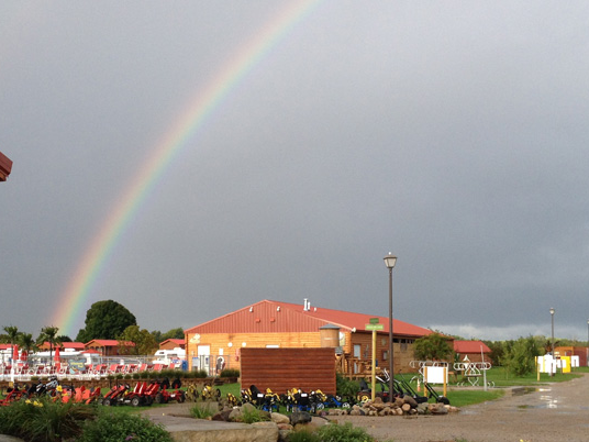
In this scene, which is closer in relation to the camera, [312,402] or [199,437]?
[199,437]

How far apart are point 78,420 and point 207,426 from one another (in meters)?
1.40

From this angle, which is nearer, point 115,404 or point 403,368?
point 115,404

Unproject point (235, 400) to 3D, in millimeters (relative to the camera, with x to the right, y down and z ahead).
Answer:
(-1478, 4538, 18776)

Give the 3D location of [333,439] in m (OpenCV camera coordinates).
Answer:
(0.44, 2.48, 8.53)

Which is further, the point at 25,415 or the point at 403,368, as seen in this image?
the point at 403,368

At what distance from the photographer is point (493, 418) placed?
18785 millimetres

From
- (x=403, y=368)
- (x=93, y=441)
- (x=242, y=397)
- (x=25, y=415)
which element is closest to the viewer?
(x=93, y=441)

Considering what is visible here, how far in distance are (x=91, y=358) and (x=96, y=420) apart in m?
41.7

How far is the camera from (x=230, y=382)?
3743 centimetres

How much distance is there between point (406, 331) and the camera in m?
61.7

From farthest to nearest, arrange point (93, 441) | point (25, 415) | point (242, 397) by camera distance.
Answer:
point (242, 397) > point (25, 415) > point (93, 441)

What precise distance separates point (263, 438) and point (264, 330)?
4841cm

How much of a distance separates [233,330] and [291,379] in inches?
1433

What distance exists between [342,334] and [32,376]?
755 inches

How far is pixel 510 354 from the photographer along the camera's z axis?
1549 inches

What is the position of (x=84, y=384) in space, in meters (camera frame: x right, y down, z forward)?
(-6.43, 4.98, 22.34)

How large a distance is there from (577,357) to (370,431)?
64.3 m

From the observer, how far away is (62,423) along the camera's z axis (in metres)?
7.73

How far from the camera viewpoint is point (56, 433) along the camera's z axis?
7.64 m

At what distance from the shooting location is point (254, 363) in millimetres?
19956

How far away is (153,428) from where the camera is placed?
7116 mm

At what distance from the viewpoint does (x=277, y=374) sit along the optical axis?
20118 millimetres
